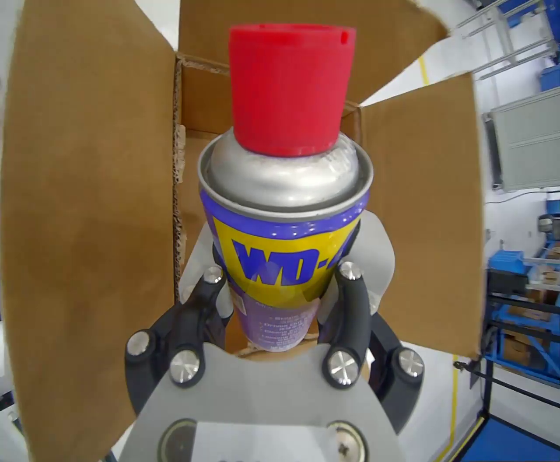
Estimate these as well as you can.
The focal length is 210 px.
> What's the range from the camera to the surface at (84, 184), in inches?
About 4.4in from the camera.
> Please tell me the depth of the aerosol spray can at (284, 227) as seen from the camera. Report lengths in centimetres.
6.4cm from the camera.
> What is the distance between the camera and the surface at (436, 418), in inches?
It's roughly 66.3in from the lens.
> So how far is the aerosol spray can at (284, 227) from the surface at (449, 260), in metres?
Roughly 0.243m in a straight line.
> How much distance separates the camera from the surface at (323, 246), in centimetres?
The camera is 7.2cm from the surface at (323, 246).
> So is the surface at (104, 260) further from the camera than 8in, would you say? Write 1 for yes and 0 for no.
0
